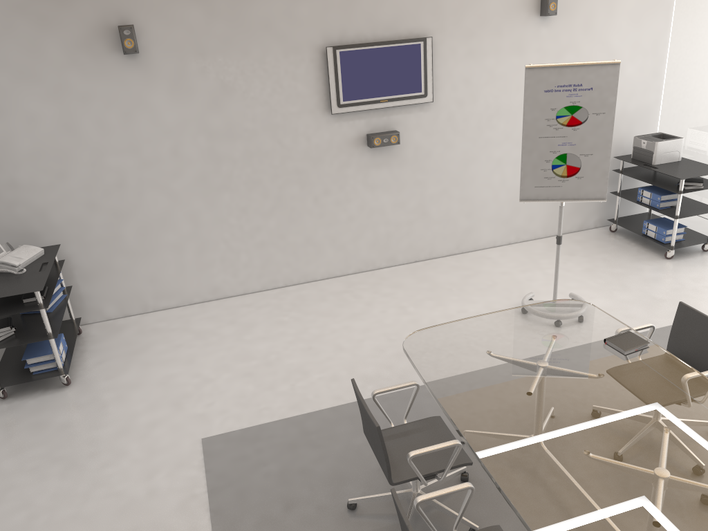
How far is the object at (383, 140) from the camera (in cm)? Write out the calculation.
Edges: (367, 141), (399, 137)
True size: about 31.4 cm
Size in pixels = sqrt((399 - 367)^2 + (141 - 137)^2) = 32 px
Focal length: about 610 px
Depth = focal length * true size / size in pixels = 610 * 31.4 / 32 = 598.6 cm
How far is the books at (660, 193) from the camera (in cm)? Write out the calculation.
Edges: (637, 193), (677, 195)
True size: about 41.4 cm
Size in pixels = sqrt((677 - 637)^2 + (195 - 193)^2) = 40 px
Depth = focal length * true size / size in pixels = 610 * 41.4 / 40 = 631.4 cm
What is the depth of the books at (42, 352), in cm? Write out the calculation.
Edges: (22, 358), (66, 343)
True size: about 36.4 cm
Size in pixels = sqrt((66 - 22)^2 + (358 - 343)^2) = 46 px
Depth = focal length * true size / size in pixels = 610 * 36.4 / 46 = 482.7 cm
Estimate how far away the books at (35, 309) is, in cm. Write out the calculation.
Edges: (22, 313), (64, 287)
True size: about 40.8 cm
Size in pixels = sqrt((64 - 22)^2 + (313 - 287)^2) = 49 px
Depth = focal length * true size / size in pixels = 610 * 40.8 / 49 = 507.9 cm
